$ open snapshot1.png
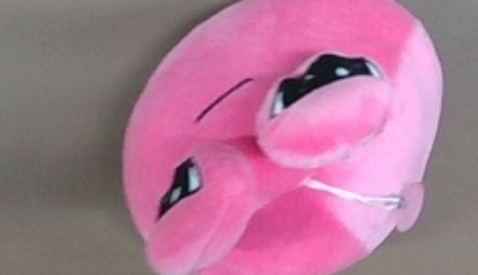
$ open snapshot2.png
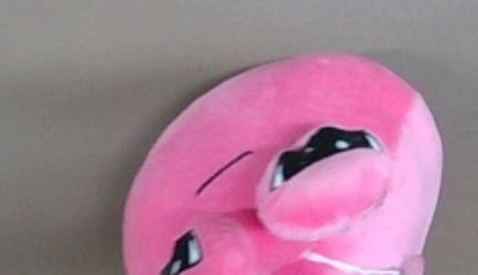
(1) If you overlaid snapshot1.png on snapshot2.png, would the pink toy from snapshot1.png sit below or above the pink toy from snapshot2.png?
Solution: above
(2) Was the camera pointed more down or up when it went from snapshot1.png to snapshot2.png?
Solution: up
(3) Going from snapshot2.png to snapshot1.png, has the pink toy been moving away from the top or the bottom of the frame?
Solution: the bottom
